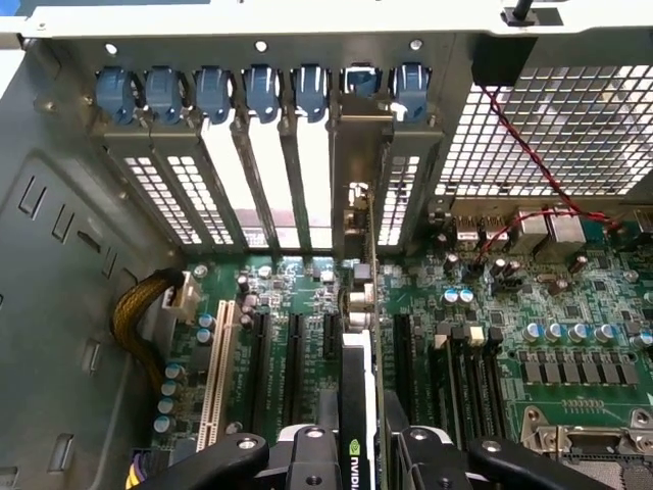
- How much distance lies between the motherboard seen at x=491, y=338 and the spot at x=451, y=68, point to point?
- 14.0 cm
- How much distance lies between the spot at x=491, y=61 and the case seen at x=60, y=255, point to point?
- 17.9 cm
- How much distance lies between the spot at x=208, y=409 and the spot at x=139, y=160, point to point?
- 13.0 cm
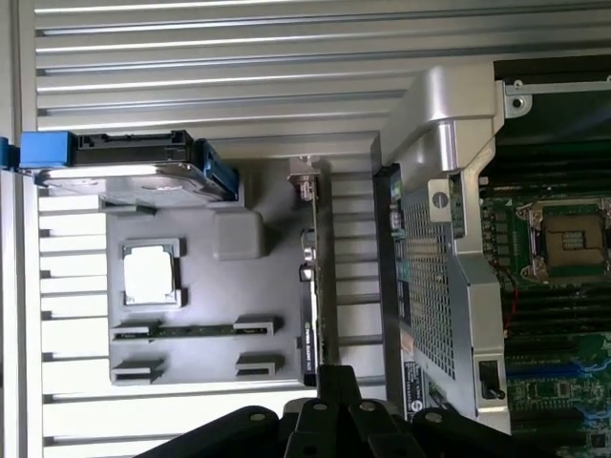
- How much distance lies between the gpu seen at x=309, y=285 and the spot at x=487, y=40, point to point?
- 30.7 cm
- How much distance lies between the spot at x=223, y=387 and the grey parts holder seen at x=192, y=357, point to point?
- 4.2 cm
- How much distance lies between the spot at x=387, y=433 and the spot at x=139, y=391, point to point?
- 34.0 cm
